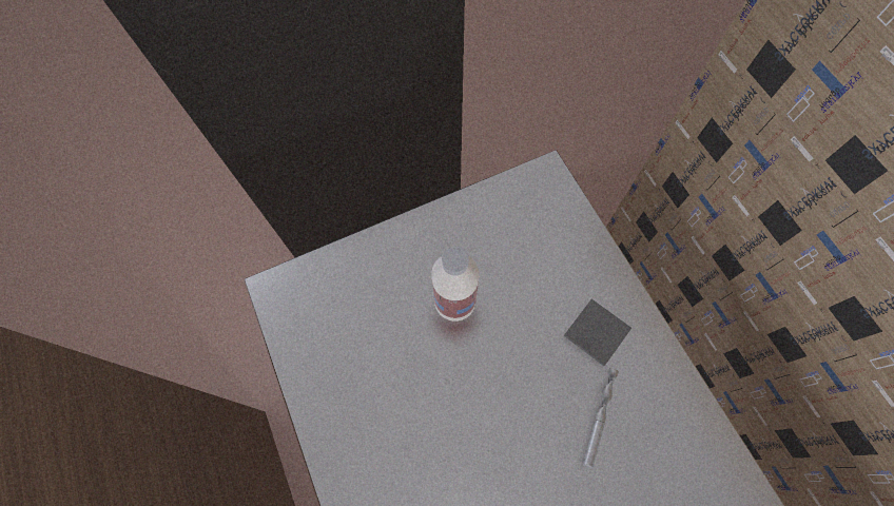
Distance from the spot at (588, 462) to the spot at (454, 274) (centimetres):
28.6
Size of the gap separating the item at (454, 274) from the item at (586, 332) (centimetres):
12.5
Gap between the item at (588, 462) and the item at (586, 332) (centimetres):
0.6
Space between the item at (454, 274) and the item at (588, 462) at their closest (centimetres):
19.3
